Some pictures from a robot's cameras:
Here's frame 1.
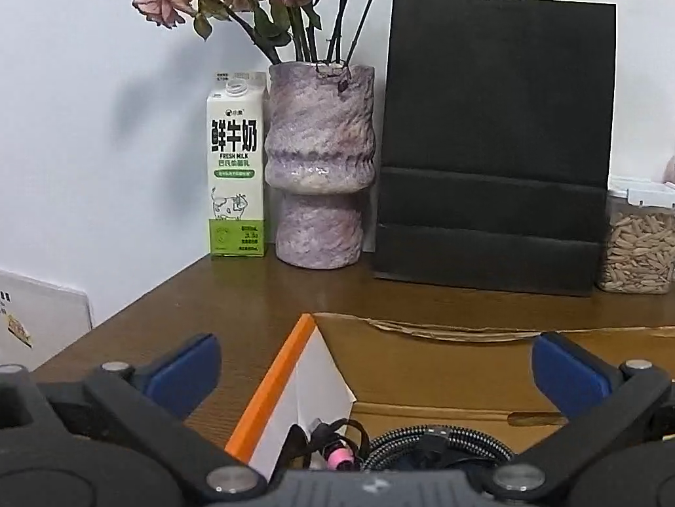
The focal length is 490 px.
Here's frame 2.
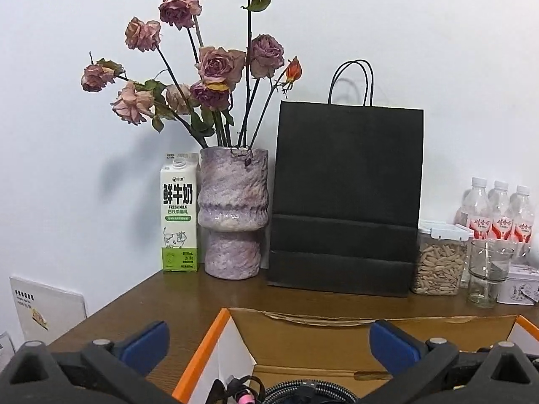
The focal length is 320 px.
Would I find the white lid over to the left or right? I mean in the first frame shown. right
